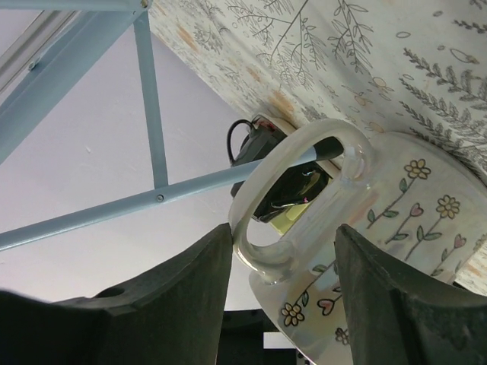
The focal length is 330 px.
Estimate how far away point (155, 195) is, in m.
0.25
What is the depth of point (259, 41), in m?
0.23
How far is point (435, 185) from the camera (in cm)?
15.5
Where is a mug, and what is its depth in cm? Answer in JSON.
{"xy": [404, 194], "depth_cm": 15.7}
